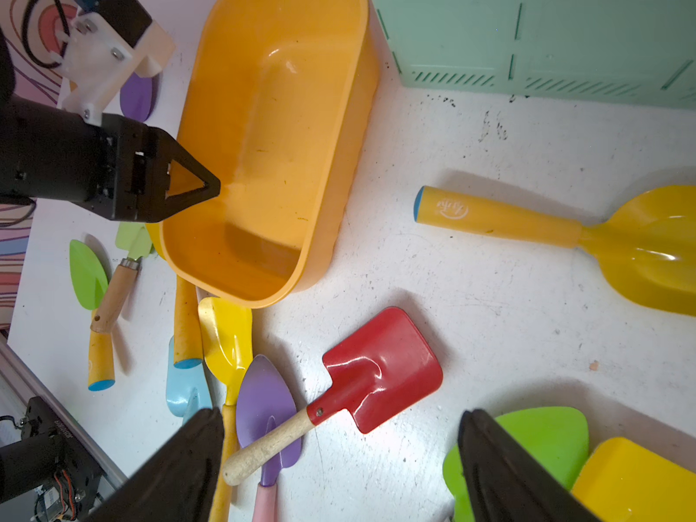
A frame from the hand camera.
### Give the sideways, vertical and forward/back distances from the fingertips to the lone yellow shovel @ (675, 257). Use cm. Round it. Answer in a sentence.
Relative to the gripper's fingertips, the lone yellow shovel @ (675, 257) is positioned 19 cm to the right, 1 cm up and 9 cm forward.

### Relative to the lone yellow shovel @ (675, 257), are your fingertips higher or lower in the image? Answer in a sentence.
The fingertips are lower in the image.

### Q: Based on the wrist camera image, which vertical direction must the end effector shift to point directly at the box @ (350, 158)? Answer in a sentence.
In the wrist camera frame, the gripper points at the box @ (350, 158) by going up.

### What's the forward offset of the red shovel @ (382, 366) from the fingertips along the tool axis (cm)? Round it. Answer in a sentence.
The along-axis distance from the fingertips to the red shovel @ (382, 366) works out to 11 cm.

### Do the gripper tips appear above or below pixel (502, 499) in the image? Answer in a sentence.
In the image, the gripper tips are above pixel (502, 499).

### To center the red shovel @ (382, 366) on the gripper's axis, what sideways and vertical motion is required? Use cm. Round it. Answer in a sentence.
In gripper coordinates, pointing the fingers straight at the red shovel @ (382, 366) calls for a shift of 3 cm to the right and 9 cm down.

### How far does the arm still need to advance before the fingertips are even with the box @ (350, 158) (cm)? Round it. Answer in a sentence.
The forward offset of the box @ (350, 158) from the gripper's fingertips along the approach axis is 19 cm.

